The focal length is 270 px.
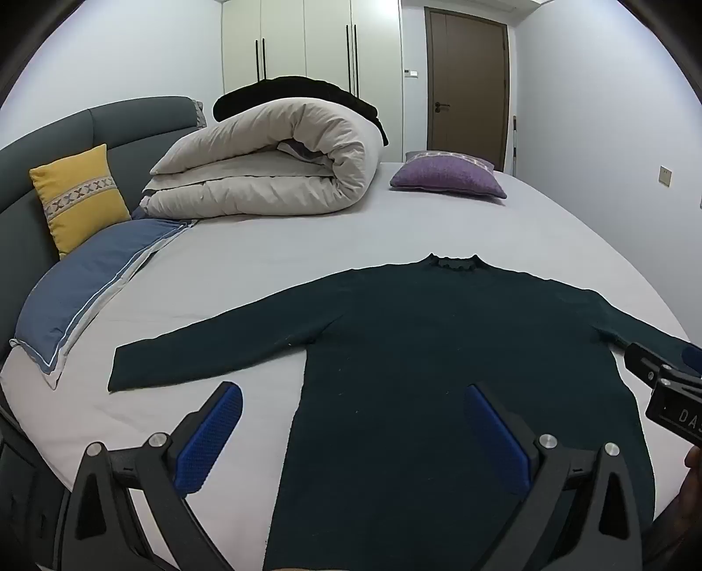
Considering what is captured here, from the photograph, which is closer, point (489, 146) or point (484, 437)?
point (484, 437)

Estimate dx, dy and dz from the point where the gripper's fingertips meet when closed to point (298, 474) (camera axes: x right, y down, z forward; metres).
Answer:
(-0.051, 0.131, 0.089)

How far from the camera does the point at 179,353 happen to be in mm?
346

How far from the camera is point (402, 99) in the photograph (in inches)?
83.36

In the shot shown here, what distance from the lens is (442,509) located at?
171 millimetres

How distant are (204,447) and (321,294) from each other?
36.5 cm

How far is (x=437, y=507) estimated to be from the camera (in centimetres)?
17.3

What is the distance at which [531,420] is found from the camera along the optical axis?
0.766ft

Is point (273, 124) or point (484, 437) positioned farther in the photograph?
point (273, 124)

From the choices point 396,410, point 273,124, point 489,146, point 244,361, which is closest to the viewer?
point 396,410

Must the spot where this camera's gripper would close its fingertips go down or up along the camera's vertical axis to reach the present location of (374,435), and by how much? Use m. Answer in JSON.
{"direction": "down", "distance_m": 0.097}

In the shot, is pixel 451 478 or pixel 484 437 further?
pixel 451 478

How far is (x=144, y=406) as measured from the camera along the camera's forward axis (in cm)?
27.1

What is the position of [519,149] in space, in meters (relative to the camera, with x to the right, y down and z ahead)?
(1.849, -1.685, 2.162)

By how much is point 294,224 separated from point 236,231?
0.173m

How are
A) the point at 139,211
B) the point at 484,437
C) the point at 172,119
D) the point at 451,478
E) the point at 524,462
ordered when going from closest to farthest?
the point at 524,462, the point at 484,437, the point at 451,478, the point at 139,211, the point at 172,119

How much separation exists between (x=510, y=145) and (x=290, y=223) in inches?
115.46

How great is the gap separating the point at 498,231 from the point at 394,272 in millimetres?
384

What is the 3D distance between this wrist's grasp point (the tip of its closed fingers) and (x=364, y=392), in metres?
0.174

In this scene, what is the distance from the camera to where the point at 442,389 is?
0.931ft

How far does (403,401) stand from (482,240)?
486 millimetres

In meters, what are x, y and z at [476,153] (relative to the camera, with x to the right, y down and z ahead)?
(1.385, -1.645, 2.410)

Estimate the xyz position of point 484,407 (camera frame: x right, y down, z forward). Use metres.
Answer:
(0.055, 0.043, 0.095)

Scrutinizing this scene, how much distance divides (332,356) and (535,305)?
1.129 ft

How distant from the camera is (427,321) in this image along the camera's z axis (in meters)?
0.370

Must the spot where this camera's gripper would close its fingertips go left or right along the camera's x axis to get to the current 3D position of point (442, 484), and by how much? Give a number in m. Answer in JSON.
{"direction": "right", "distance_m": 0.082}

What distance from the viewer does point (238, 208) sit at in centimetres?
76.1
